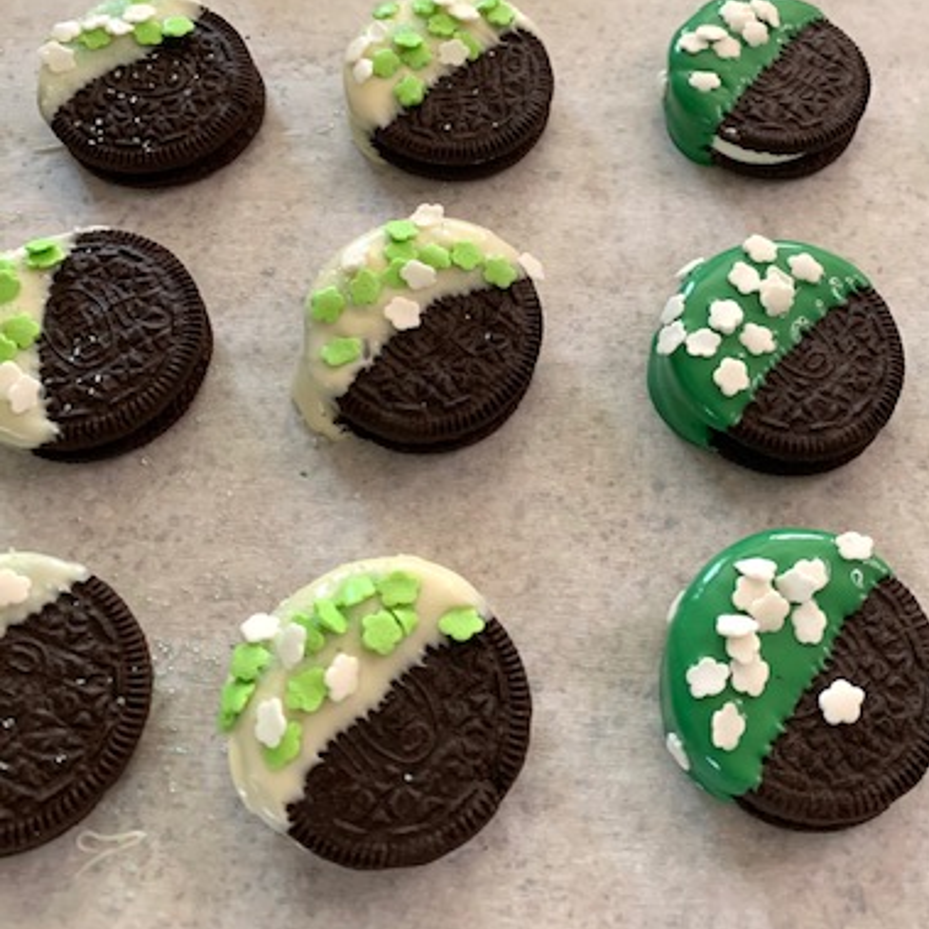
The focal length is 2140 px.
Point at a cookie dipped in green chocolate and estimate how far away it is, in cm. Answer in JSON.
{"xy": [802, 680], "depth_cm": 33.5}
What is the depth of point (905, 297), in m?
0.394
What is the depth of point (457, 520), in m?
0.363
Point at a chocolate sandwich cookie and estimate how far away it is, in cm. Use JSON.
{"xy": [376, 714], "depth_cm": 32.8}
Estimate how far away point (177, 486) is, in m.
0.363
